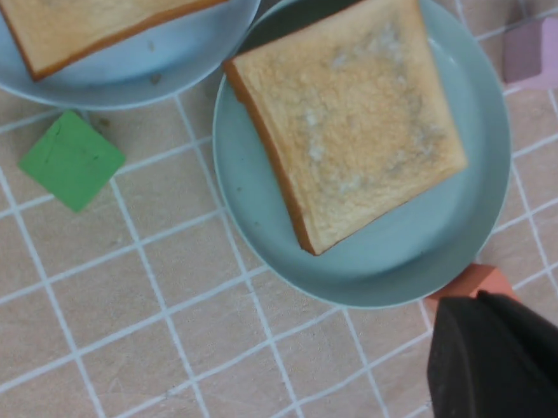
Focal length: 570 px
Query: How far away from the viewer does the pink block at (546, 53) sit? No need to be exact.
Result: 35 cm
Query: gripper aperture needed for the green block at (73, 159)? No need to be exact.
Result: 4 cm
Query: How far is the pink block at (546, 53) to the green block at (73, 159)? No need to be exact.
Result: 28 cm
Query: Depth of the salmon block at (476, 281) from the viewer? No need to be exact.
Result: 33 cm
